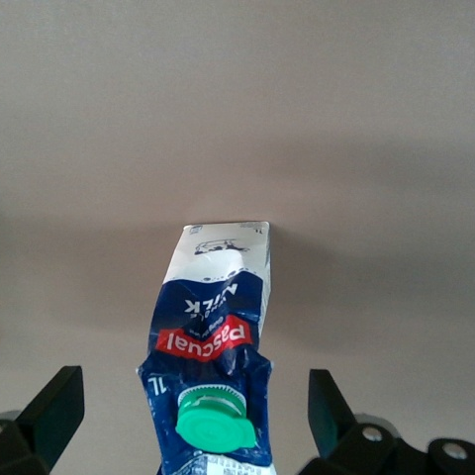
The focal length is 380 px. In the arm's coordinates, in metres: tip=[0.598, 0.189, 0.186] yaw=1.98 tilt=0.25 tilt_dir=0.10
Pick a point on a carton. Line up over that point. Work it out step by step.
Carton: pixel (214, 328)
Where the gripper would land: (208, 332)
Offset right in the picture ≈ 0.003 m
Offset up in the picture ≈ 0.002 m
Picture right, in the arm's axes = (cos(yaw), sin(yaw)) = (cos(1.98), sin(1.98)) = (-0.398, 0.917)
Picture up, in the arm's axes = (-sin(yaw), cos(yaw)) = (-0.917, -0.398)
Move = offset right · picture right + offset up · picture up = 0.003 · (-0.398, 0.917) + 0.002 · (-0.917, -0.398) = (-0.003, 0.002) m
New position = tip + move = (0.598, 0.189) + (-0.003, 0.002) = (0.595, 0.191) m
Distance to move = √((-0.003)² + 0.002²) = 0.004 m
Already lined up (within 0.02 m)? 0.004 < 0.02, so yes
